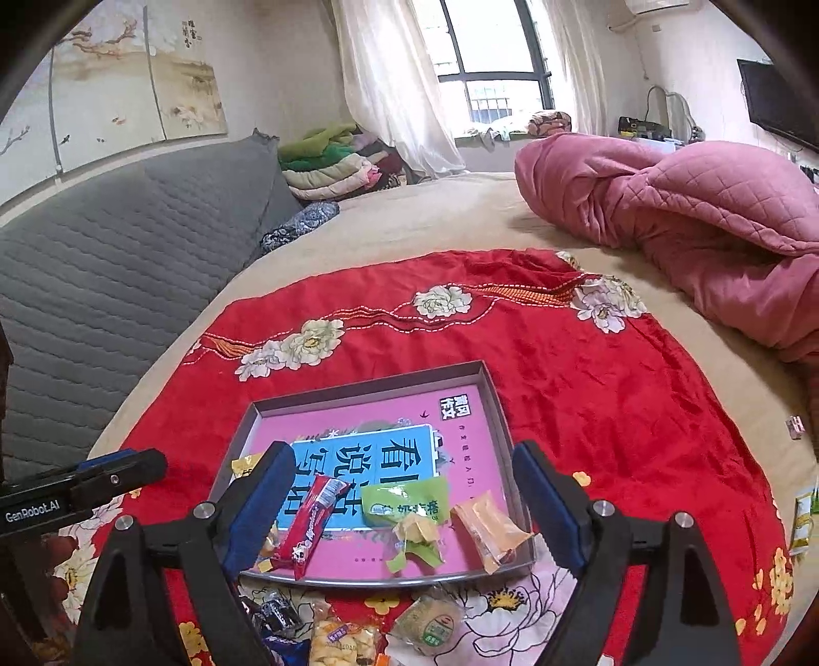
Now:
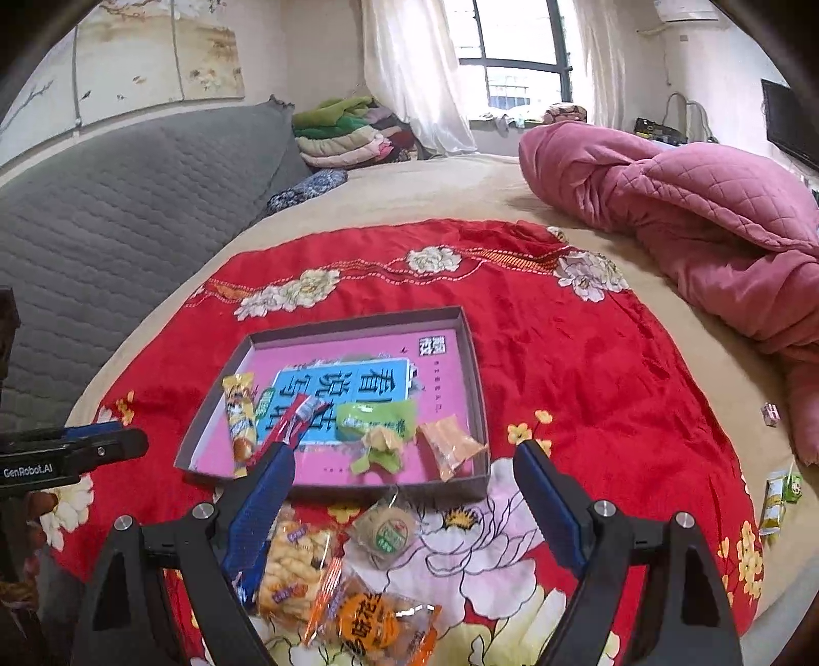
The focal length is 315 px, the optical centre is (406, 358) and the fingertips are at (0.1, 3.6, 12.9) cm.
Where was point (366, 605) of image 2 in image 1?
out of view
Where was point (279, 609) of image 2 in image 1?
out of view
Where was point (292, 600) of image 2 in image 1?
out of view
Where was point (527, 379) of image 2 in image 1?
[561, 438]
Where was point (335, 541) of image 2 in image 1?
[378, 636]
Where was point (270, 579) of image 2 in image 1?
out of view
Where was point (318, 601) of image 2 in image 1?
out of view
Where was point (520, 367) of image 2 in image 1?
[553, 425]
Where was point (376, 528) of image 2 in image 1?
[423, 627]
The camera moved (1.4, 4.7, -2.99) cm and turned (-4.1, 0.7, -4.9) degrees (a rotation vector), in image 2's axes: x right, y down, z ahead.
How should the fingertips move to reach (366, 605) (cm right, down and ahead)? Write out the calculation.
In image 1: out of view, so can't triangulate
Depth by eye ~ 15.0 cm
Right of the camera ~ -2.4 cm
Down from the camera ~ 15.3 cm
From the fingertips = (right, down, depth) - fingertips = (-2.4, 15.3, 15.0) - (0.1, 3.6, 12.9) = (-2.5, 11.7, 2.1) cm
Between the fingers? no
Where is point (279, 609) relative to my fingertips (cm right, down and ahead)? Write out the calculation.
In image 1: out of view, so can't triangulate
Depth by eye ~ 15.0 cm
Right of the camera ~ -8.6 cm
Down from the camera ~ 17.1 cm
From the fingertips = (right, down, depth) - fingertips = (-8.6, 17.1, 15.0) - (0.1, 3.6, 12.9) = (-8.7, 13.5, 2.1) cm
Between the fingers? no
